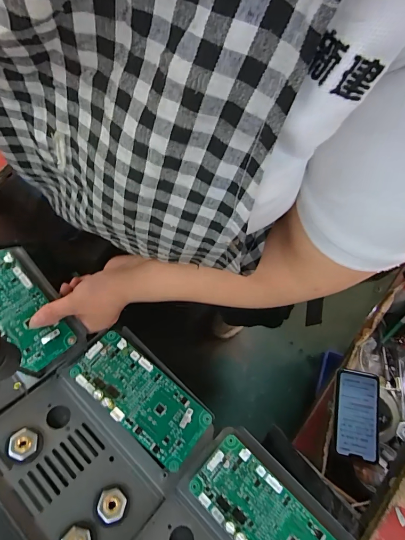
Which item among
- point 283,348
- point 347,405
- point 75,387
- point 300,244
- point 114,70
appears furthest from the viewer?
point 283,348

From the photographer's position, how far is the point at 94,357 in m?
0.339

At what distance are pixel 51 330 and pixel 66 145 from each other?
221 millimetres

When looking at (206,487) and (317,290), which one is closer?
(317,290)

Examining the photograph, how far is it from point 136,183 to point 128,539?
29.4 centimetres

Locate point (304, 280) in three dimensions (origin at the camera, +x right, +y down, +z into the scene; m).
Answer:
(0.067, 0.007, 0.219)

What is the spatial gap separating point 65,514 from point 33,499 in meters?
0.030

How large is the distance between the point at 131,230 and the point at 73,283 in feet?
0.650

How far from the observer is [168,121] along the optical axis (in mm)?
129

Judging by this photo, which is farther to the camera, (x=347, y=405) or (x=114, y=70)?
(x=347, y=405)

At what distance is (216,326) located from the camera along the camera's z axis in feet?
3.528

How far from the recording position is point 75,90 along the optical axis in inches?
6.01

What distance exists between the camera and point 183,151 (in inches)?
5.42

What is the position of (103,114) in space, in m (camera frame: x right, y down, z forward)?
(-0.046, -0.072, 0.152)

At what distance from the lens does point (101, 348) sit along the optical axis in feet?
1.113

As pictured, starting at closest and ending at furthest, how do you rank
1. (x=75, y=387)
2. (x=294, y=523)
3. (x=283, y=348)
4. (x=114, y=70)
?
(x=114, y=70), (x=294, y=523), (x=75, y=387), (x=283, y=348)

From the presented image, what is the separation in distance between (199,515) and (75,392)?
0.543ft

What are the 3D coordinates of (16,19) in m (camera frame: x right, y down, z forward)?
(-0.064, -0.086, 0.113)

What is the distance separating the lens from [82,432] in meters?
0.320

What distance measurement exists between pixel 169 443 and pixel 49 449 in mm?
110

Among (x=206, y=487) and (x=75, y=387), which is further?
(x=75, y=387)

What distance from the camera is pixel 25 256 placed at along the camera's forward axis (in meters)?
0.371

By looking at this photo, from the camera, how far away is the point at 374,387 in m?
0.636
